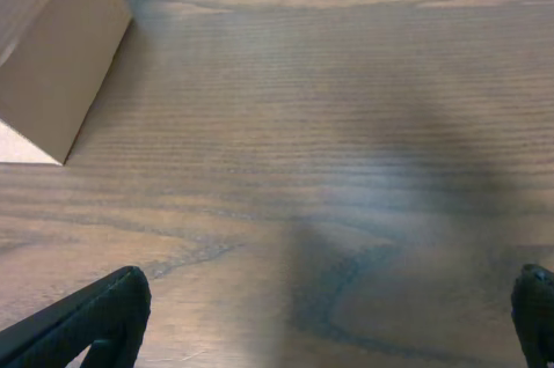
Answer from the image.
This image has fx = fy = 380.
In a straight line, how far is the tan box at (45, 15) from the fingertips? Round it. Use a full sentence.
The distance separating the tan box from the fingertips is 22 centimetres.
